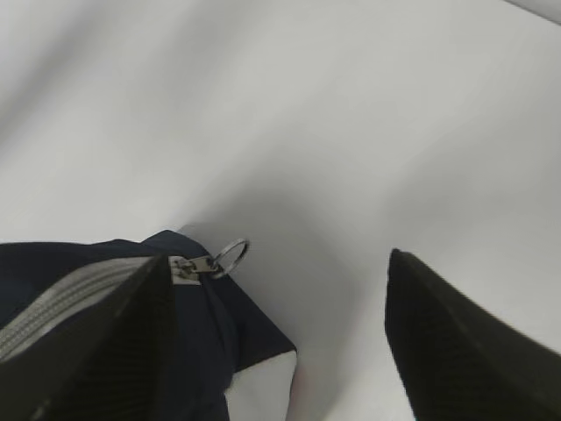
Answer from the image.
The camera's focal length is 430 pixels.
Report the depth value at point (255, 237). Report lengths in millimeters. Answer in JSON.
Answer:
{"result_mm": 312}
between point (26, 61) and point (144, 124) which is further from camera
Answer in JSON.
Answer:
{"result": "point (26, 61)"}
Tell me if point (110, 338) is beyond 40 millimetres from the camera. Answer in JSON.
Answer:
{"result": true}
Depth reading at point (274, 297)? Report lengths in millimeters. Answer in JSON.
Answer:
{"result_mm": 295}
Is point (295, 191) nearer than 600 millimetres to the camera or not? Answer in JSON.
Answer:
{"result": true}
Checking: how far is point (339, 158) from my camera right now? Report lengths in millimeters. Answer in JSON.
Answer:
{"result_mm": 301}
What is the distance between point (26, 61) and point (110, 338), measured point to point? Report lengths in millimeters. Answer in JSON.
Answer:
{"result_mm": 477}
